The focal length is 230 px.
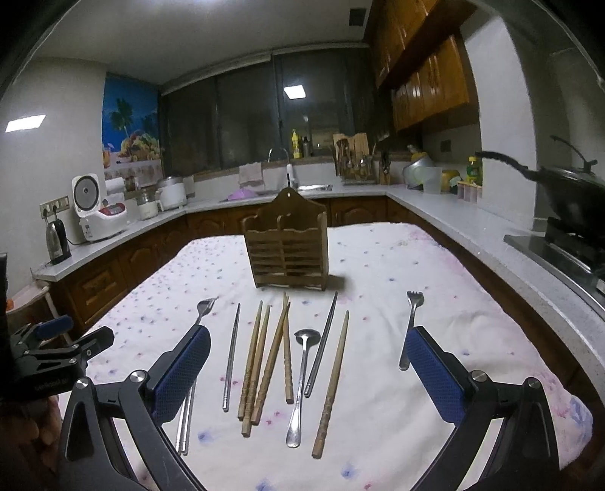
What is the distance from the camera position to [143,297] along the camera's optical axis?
17.54 inches

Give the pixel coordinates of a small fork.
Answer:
[410, 329]

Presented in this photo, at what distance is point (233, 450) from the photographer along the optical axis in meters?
0.16

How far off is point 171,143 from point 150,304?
2.44 meters

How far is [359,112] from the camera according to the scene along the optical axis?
70.01 inches

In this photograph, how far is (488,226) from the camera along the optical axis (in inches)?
21.08

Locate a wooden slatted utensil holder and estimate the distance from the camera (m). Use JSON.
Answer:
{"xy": [288, 252], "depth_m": 0.422}

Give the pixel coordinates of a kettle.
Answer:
(56, 238)

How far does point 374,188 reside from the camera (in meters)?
1.49

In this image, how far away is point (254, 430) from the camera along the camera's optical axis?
18.0 centimetres

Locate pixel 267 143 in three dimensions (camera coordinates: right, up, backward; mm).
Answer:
(-374, 1098, -1987)

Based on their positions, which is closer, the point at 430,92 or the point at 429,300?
the point at 429,300

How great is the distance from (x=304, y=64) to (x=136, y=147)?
71.58 inches

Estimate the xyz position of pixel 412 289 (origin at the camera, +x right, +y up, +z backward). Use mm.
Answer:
(191, -55, -391)

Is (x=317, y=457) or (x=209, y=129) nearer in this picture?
(x=317, y=457)

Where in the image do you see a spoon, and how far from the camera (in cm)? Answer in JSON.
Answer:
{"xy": [297, 416], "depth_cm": 19.6}

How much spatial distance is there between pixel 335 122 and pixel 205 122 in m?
1.33

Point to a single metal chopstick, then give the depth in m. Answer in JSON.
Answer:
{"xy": [231, 355], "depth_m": 0.285}

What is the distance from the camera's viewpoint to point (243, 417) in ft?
0.64

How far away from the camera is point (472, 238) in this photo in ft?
1.51

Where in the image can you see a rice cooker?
[96,212]

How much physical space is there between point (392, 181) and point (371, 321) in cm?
174.7

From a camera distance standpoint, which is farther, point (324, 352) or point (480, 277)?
point (480, 277)
